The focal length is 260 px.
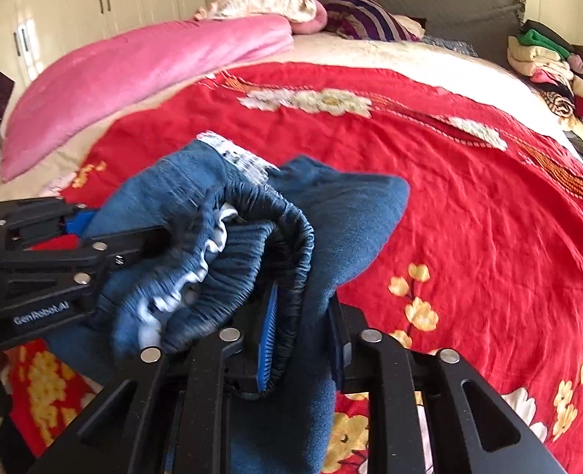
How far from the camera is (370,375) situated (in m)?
0.064

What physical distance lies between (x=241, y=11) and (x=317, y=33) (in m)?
0.525

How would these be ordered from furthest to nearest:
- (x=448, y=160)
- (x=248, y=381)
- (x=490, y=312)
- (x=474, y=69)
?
(x=474, y=69) > (x=448, y=160) > (x=490, y=312) > (x=248, y=381)

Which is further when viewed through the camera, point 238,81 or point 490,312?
point 238,81

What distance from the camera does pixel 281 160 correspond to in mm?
242

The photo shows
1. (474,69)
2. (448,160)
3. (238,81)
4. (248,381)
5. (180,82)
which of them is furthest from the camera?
(474,69)

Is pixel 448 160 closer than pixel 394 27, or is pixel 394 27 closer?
pixel 448 160

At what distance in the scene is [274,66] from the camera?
0.496 m

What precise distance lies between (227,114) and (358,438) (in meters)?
0.355

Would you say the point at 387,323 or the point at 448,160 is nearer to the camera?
the point at 387,323

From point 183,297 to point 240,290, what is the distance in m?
0.024

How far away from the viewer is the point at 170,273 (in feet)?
0.300

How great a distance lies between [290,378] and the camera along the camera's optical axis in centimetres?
9.8

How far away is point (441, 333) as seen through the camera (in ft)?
0.426

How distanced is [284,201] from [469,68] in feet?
3.612

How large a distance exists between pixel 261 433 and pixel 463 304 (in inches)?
5.65

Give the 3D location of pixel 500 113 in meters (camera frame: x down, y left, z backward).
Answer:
(-0.228, -0.395, -0.326)

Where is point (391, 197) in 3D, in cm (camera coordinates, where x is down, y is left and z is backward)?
(-2.6, -6.5, -15.9)

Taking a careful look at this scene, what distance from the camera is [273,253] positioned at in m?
0.118

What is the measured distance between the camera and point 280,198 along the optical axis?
119 millimetres

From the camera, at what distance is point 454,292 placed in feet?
0.485

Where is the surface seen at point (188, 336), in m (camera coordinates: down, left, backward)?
(0.037, 0.038, -0.086)

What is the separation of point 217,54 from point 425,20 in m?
1.488
